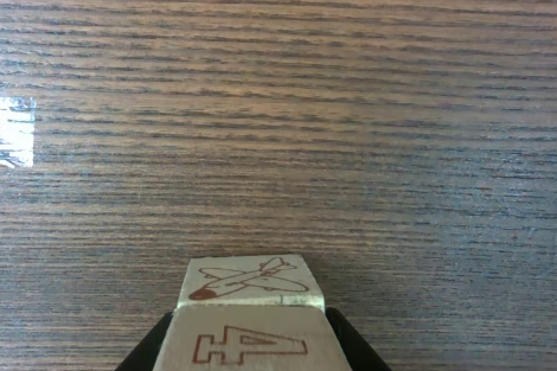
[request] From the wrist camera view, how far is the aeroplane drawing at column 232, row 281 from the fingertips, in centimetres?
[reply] 1.4
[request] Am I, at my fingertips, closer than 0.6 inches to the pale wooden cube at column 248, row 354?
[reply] No
